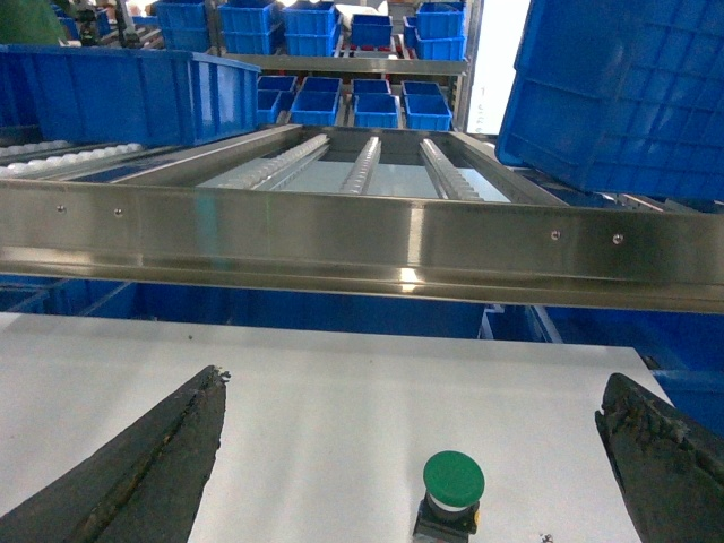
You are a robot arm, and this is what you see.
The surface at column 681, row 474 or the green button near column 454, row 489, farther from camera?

green button near column 454, row 489

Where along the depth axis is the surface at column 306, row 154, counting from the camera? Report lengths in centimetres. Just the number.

94.4

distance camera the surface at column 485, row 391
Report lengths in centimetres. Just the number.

45.1

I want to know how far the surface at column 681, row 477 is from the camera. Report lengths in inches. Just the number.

3.0

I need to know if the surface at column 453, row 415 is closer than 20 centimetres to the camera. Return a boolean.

False

